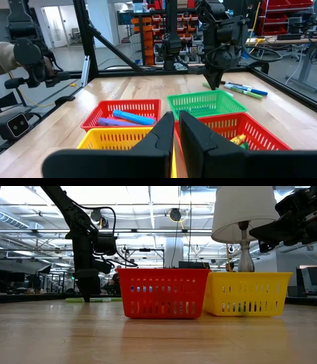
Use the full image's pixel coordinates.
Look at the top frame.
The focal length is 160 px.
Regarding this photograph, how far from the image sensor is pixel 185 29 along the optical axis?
2.216 meters

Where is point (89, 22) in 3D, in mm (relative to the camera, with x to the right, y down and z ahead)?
(-306, -296, 706)

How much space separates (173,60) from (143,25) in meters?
2.116

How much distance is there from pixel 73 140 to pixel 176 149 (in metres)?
0.228

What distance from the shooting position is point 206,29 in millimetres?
491

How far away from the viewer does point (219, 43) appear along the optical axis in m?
0.483

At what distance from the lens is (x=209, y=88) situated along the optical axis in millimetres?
587

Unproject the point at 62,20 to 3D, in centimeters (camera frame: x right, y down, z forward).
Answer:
(-258.3, -186.1, 427.5)

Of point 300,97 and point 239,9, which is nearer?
point 300,97

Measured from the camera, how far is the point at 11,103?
2.701 meters

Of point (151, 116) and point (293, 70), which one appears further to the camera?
point (293, 70)

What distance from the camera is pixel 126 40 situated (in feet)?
13.036

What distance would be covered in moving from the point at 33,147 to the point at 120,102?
0.201 metres

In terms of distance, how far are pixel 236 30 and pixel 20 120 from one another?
0.582 metres

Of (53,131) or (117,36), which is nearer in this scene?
(53,131)

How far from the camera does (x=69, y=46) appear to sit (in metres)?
4.558

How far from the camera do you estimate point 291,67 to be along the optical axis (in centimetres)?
311.4
